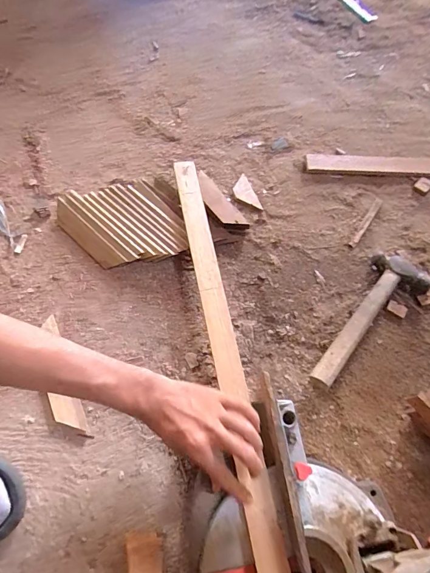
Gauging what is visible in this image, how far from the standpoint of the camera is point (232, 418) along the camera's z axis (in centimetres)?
41.1

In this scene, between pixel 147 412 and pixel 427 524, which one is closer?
pixel 147 412

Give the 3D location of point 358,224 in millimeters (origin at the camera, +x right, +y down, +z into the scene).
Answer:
(249, -107, 653)

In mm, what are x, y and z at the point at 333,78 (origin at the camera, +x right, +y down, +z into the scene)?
(264, -465, 839)

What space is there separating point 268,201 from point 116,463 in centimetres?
47.5

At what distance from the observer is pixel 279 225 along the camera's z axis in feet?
2.126

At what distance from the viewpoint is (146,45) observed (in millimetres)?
843

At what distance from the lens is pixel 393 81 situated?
0.855m

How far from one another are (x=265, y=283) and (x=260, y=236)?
0.088 metres

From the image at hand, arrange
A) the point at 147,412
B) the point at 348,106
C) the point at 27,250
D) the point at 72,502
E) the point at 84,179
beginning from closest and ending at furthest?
1. the point at 147,412
2. the point at 72,502
3. the point at 27,250
4. the point at 84,179
5. the point at 348,106

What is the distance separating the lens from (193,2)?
0.946 metres

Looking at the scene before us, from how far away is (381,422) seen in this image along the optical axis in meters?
0.515

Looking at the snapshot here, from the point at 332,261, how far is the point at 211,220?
0.213 meters

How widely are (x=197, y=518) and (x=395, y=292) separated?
0.433 metres

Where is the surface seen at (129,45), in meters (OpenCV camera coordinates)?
(-0.192, -0.544, 0.845)

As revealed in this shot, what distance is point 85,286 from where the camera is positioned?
585mm

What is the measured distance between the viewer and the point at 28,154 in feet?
2.271

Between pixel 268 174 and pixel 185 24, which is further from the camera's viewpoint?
pixel 185 24

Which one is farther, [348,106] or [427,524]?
[348,106]

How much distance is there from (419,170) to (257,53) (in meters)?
0.452

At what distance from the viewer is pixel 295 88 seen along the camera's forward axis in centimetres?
80.6

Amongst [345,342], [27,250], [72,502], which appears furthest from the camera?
[27,250]

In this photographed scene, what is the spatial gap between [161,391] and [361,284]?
1.205 ft
